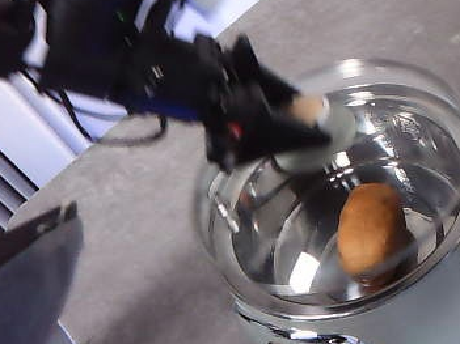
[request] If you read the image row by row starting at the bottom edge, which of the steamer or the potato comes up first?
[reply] the steamer
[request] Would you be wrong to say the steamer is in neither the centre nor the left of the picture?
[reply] no
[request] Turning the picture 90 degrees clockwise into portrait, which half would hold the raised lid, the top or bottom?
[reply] bottom
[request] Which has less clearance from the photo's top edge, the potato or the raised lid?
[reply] the raised lid
